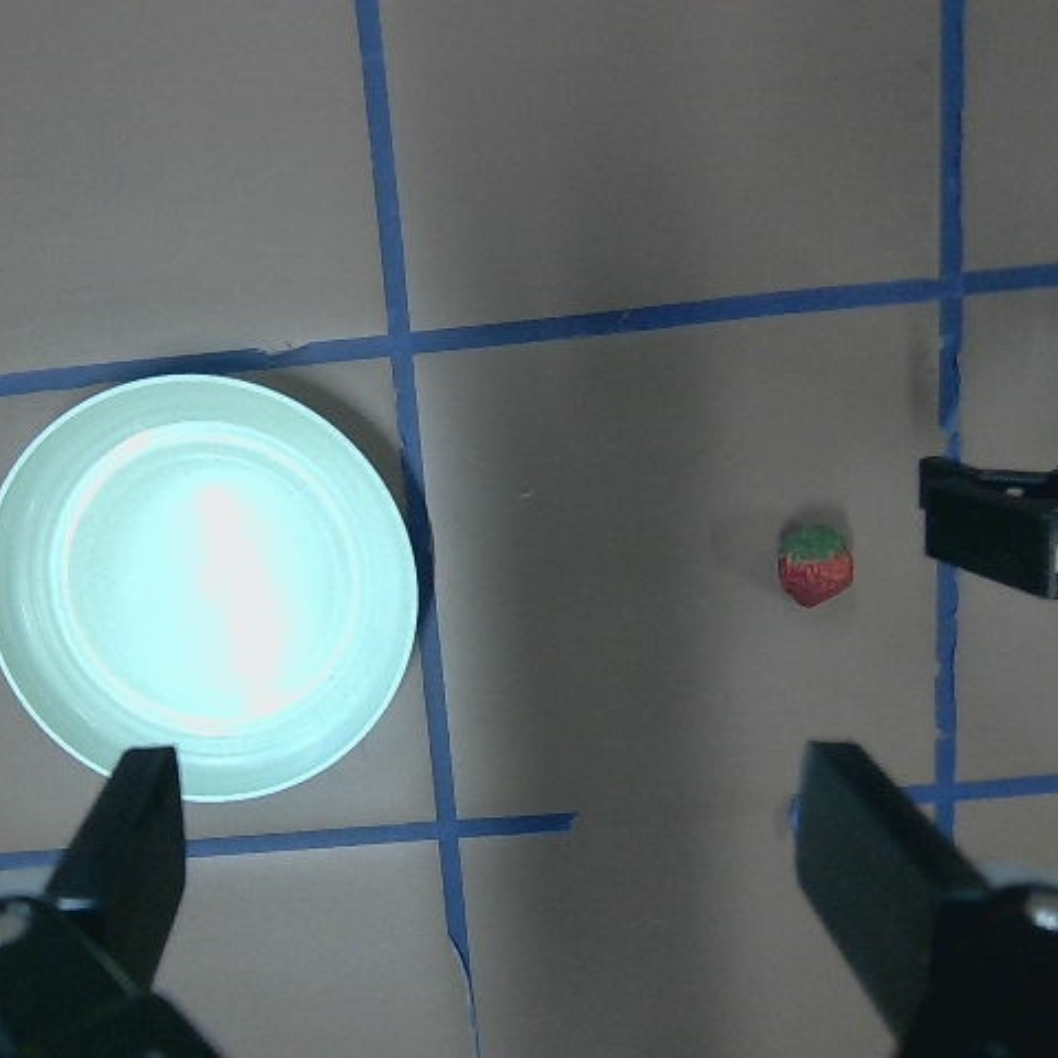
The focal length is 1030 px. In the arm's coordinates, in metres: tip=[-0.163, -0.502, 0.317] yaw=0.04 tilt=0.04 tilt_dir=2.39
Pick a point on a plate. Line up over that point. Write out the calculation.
Plate: pixel (199, 571)
Going straight down, the gripper lands at: (472, 486)
Offset right in the image ≈ -0.126 m
Offset up in the image ≈ -0.037 m
Image right, in the arm's axes = (cos(yaw), sin(yaw)) = (cos(0.04), sin(0.04)) = (0.999, 0.040)
Image up, in the arm's axes = (-sin(yaw), cos(yaw)) = (-0.040, 0.999)
Move = offset right * image right + offset up * image up = -0.126 * (0.999, 0.040) + (-0.037) * (-0.040, 0.999) = (-0.124, -0.042) m
New position = tip + move = (-0.163, -0.502) + (-0.124, -0.042) = (-0.287, -0.544) m
Distance to move = sqrt((-0.124)^2 + (-0.042)^2) = 0.131 m
Lined up to begin with (within 0.02 m)? 0.131 >= 0.02, so no
